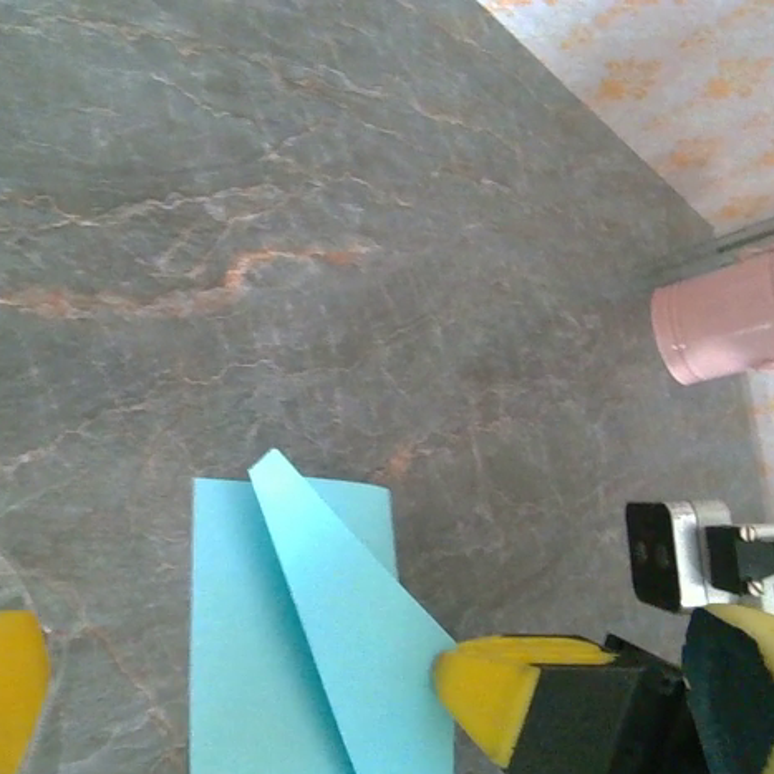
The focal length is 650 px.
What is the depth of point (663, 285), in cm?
60.2
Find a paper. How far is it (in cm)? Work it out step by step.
Location: (280, 691)
Edges: (192, 623), (436, 626)
Apparent size = √((436 - 192)² + (626 - 623)²) = 244 px
True size ≈ 9.1 cm
Depth = focal length · true size / apparent size = 650 · 9.1 / 244 = 24.2 cm
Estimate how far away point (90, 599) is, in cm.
19.8
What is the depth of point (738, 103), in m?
0.57
